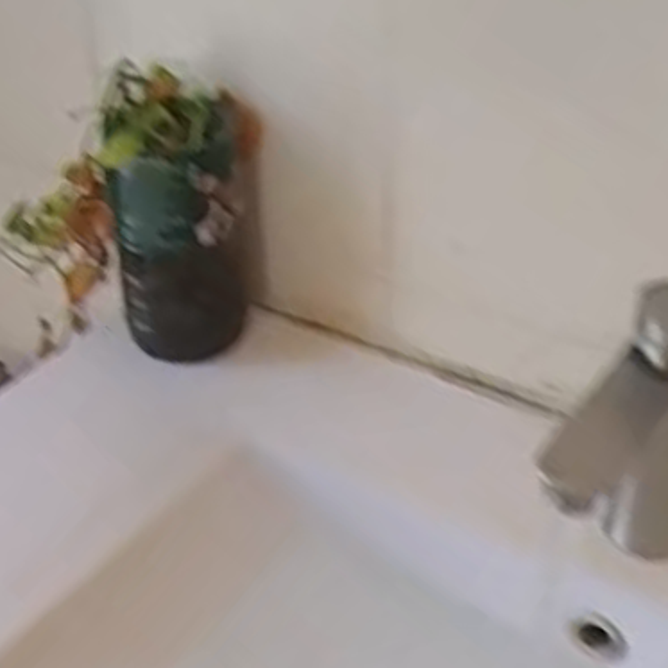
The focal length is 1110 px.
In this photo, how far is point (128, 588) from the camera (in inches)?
23.92

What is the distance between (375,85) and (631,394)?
0.248m

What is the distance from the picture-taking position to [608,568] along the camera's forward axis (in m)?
0.624

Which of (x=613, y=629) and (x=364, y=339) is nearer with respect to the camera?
(x=613, y=629)

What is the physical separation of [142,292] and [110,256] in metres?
0.096

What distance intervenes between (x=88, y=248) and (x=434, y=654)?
0.400 metres

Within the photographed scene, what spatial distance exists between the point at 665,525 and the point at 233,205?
1.046 ft

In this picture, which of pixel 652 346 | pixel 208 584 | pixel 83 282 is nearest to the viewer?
pixel 652 346

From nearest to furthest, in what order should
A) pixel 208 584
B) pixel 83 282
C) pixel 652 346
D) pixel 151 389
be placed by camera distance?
pixel 652 346 < pixel 208 584 < pixel 151 389 < pixel 83 282

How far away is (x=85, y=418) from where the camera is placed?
70.1 centimetres

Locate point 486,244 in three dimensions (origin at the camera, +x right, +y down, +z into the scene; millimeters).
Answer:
(91, -54, 687)

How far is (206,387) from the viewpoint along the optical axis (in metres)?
0.730

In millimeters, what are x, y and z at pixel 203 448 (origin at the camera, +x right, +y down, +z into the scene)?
(-81, 71, 680)

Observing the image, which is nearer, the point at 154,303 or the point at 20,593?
the point at 20,593

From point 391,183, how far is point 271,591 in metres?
0.261

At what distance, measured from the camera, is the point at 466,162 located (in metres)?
0.664

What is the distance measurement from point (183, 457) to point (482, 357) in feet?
0.669

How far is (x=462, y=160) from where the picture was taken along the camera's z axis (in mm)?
666

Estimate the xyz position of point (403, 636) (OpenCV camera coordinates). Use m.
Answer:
(0.038, 0.168, 0.624)

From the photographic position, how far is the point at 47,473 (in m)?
0.654

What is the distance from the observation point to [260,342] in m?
0.778

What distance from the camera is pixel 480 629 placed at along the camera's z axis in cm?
62.3
